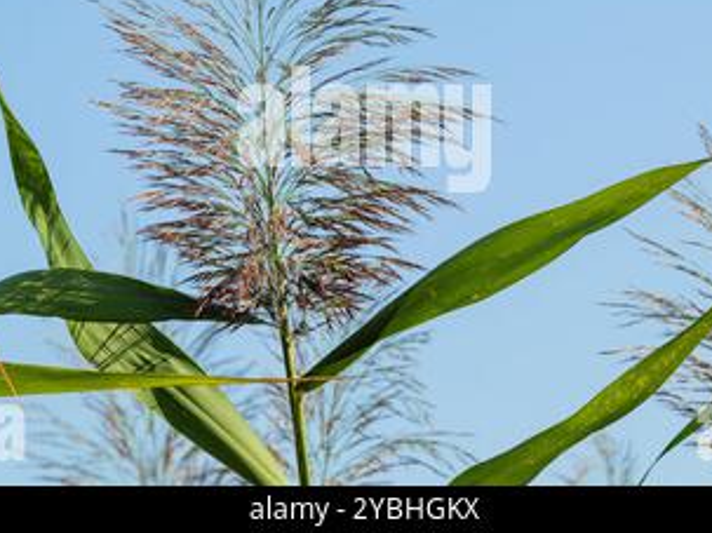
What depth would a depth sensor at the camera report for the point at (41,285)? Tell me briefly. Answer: Around 1.47 m.
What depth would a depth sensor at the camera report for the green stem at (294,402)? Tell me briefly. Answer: Around 1.45 m.
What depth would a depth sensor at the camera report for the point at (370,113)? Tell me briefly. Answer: Around 1.63 m.
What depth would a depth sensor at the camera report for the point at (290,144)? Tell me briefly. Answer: Around 1.58 m.
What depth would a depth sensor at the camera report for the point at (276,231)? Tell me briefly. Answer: Around 1.52 m.
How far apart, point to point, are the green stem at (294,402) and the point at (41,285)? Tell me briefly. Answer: Estimated: 0.17 m.
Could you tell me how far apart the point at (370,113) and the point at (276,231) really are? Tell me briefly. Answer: Estimated: 0.14 m.
